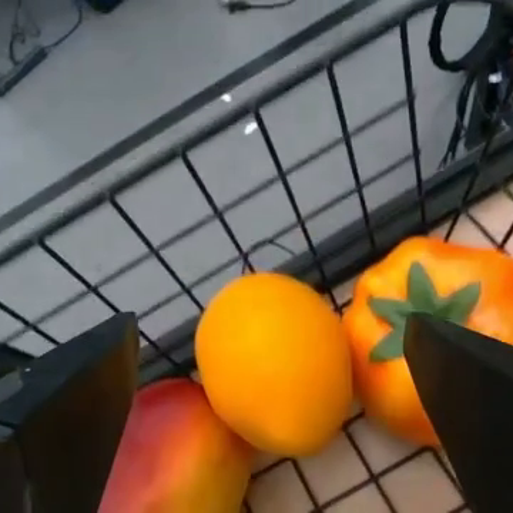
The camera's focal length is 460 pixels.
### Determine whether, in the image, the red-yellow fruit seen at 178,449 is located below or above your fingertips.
The red-yellow fruit seen at 178,449 appears below the fingertips in the image.

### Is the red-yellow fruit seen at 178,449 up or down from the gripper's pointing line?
Shift down.

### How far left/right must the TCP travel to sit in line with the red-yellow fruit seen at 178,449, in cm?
I'd say 3.0 centimetres to the left.

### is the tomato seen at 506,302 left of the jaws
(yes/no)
No

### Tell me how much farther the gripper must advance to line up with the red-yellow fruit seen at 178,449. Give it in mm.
40 millimetres more.

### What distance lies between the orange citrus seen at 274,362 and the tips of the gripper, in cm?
4.9 centimetres in a straight line.

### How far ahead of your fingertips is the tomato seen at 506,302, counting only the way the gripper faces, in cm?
About 4.9 centimetres along the axis.

